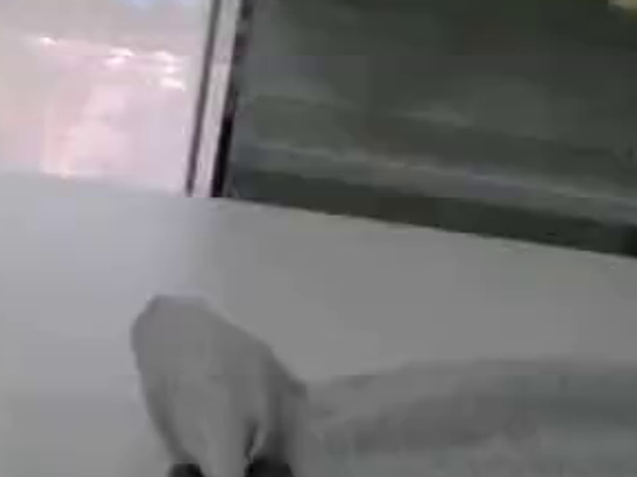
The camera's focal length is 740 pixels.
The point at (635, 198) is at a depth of 1.3m.
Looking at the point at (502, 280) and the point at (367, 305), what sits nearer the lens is the point at (367, 305).
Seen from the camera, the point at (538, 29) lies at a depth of 1.5m.
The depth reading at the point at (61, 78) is 1.6m.
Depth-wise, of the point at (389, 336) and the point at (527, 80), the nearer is the point at (389, 336).
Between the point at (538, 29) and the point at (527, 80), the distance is 0.1m.
